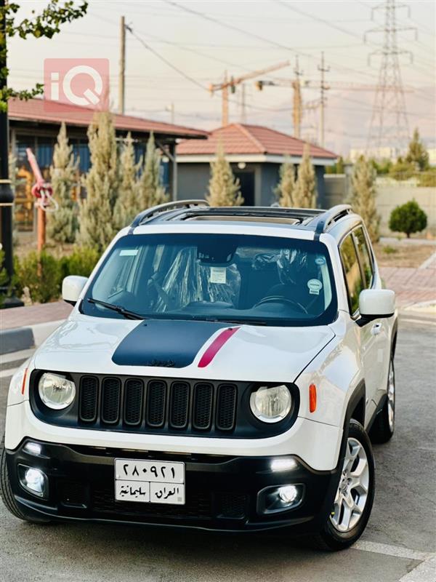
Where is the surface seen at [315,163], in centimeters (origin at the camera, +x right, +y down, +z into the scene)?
(409, -534, 4244)

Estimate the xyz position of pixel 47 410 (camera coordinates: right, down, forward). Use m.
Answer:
(-0.83, 0.58, 4.94)

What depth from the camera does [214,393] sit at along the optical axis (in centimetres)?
473

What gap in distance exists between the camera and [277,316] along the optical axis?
5.69 metres

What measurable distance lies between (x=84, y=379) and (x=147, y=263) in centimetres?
156

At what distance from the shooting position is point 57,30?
40.4ft

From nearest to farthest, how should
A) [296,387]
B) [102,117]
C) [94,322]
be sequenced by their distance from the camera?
[296,387] → [94,322] → [102,117]

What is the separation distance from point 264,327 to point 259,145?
1396 inches

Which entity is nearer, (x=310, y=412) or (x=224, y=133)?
(x=310, y=412)

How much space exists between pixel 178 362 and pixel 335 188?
130ft

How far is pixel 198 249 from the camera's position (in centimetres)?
623

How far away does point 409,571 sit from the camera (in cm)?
502

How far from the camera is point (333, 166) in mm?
64625

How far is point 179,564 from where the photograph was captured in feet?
16.5

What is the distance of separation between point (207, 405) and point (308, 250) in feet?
5.58

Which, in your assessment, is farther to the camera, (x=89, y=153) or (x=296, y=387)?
(x=89, y=153)

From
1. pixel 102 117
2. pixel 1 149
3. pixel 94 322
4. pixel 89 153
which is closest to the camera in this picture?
pixel 94 322

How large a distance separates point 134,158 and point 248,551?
2272 cm

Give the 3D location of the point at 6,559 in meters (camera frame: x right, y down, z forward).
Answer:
(-1.06, 1.34, 5.07)

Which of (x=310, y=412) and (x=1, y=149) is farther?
(x=1, y=149)

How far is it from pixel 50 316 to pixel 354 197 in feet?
70.5

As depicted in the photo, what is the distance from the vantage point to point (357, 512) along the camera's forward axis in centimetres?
535

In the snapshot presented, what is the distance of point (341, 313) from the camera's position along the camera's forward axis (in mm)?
5781
